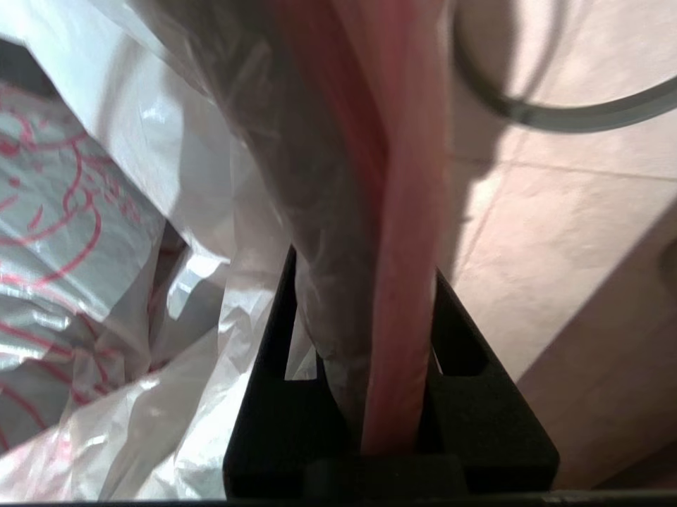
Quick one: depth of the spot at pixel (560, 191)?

45.1 centimetres

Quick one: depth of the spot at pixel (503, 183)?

44.6 centimetres

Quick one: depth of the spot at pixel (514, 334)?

59.6 centimetres

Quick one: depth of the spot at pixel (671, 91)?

38.0 centimetres

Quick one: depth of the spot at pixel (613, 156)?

42.3 centimetres

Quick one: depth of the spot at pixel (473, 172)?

43.7 centimetres

